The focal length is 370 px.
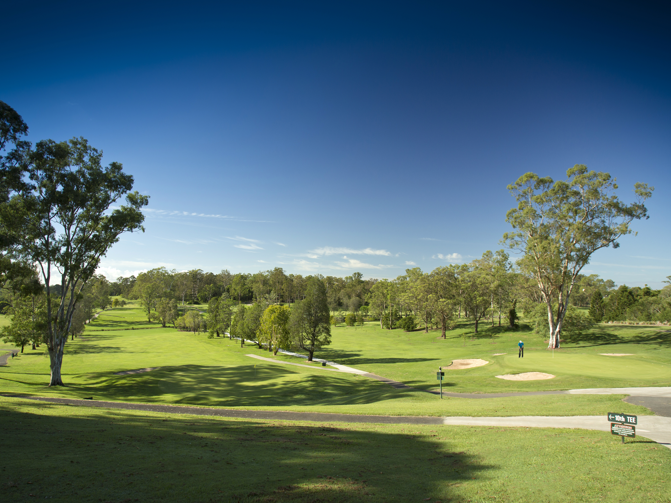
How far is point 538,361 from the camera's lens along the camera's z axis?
110ft

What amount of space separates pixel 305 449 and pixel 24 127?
93.6 feet

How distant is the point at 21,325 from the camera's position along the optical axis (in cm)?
4333

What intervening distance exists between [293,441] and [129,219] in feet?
78.6

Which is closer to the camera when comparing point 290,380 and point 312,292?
point 290,380

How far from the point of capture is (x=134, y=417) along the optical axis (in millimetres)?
14749

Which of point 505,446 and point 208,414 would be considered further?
point 208,414

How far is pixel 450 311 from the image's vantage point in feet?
217

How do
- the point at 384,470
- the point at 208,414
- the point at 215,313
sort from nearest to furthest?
the point at 384,470
the point at 208,414
the point at 215,313

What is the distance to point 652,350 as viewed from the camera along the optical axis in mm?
40844

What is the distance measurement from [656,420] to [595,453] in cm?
716

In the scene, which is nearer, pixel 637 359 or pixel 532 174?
pixel 637 359

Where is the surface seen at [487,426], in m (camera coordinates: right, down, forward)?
(5.91, 6.85, 14.58)

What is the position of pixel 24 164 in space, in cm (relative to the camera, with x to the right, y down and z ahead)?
(-2186, -609, 2488)

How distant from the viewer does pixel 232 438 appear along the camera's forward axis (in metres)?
11.5

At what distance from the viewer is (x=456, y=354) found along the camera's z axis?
153 feet

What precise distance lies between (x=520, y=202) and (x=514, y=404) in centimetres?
3441

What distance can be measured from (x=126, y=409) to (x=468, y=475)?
640 inches

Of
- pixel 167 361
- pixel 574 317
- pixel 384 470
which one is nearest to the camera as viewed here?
pixel 384 470

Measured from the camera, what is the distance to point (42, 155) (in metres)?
25.2

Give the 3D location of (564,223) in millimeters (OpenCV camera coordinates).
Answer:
(27487, -3324, 45492)

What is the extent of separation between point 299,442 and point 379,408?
31.4 ft

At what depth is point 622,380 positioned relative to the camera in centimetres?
2596
